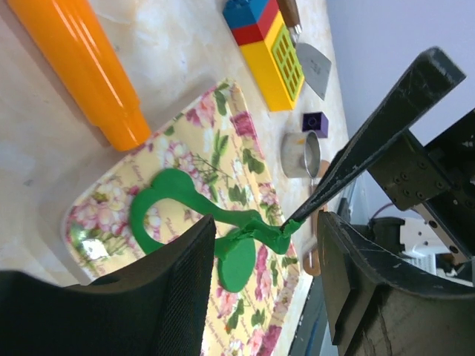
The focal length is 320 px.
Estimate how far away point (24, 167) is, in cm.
16.0
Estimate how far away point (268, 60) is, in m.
0.35
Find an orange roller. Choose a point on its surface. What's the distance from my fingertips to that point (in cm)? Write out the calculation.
Where the fingertips would meet: pixel (271, 219), depth ≈ 14.9 cm
Orange roller: pixel (77, 67), depth ≈ 16.2 cm
Forward = object depth - fingertip depth = 16.2 - 14.9 = 1.3 cm
Right of the fingertips ≈ -9.8 cm
Down from the fingertips ≈ -7.6 cm
Straight-line distance = sqrt(forward^2 + right^2 + down^2) = sqrt(1.3^2 + (-9.8)^2 + (-7.6)^2) = 12.5 cm
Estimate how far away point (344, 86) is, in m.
0.80
